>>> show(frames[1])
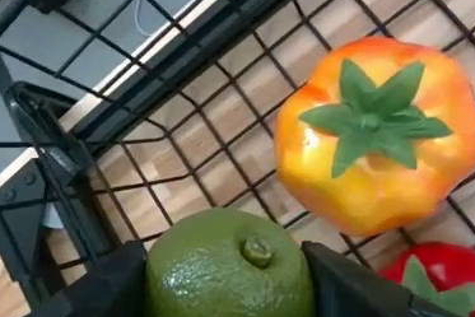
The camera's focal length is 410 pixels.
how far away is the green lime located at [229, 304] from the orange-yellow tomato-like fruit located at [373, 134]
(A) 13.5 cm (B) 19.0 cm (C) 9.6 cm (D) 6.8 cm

(C) 9.6 cm

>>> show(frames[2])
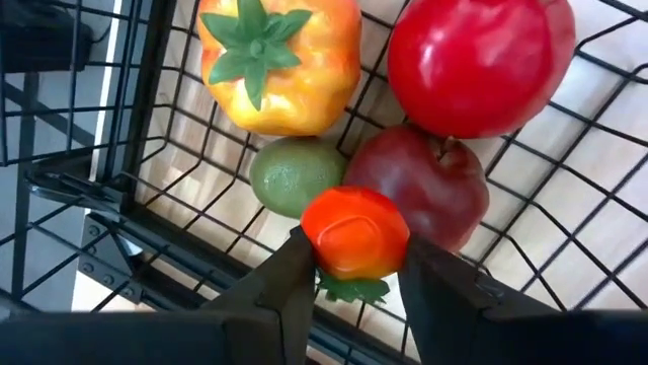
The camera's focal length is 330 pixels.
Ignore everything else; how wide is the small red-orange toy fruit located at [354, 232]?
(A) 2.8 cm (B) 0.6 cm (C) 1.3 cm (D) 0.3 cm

(A) 2.8 cm

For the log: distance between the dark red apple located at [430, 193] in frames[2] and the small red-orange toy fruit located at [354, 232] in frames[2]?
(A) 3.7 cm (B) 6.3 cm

(B) 6.3 cm

